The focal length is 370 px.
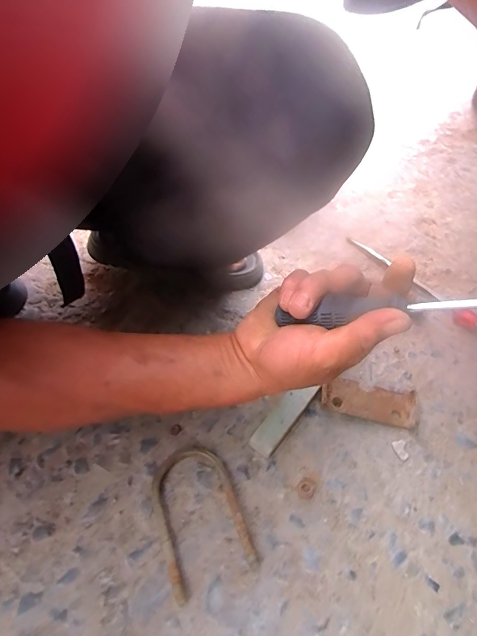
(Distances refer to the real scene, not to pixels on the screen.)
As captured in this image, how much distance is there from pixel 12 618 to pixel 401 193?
90.3 cm

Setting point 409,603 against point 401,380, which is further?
point 401,380

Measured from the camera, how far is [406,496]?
14.66 inches

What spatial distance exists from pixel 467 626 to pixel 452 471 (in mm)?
130

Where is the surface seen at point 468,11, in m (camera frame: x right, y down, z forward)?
(0.161, -0.215, 0.260)

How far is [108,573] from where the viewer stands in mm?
331

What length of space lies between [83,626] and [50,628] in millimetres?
26

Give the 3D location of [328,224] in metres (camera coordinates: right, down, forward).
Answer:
(0.177, -0.184, 0.732)

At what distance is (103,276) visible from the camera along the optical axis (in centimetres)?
61.9

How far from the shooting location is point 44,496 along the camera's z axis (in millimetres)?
377

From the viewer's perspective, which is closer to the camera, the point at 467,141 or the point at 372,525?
the point at 372,525

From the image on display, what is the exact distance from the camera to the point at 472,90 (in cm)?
114.4

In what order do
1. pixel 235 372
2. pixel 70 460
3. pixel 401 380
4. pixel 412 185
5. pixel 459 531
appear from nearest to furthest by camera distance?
pixel 235 372 < pixel 459 531 < pixel 70 460 < pixel 401 380 < pixel 412 185

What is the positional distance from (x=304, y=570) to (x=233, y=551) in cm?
6.5

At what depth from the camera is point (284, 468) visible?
39.3 cm

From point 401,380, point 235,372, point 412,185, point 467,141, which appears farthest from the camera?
point 467,141

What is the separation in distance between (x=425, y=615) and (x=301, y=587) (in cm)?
10.2

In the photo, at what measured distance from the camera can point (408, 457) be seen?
39.8 cm

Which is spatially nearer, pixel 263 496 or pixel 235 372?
pixel 235 372

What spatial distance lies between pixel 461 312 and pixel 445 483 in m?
0.25

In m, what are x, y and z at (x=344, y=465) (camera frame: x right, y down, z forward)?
(0.113, 0.157, 0.394)

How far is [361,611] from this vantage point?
0.31m

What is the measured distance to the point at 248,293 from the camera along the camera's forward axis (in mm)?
580
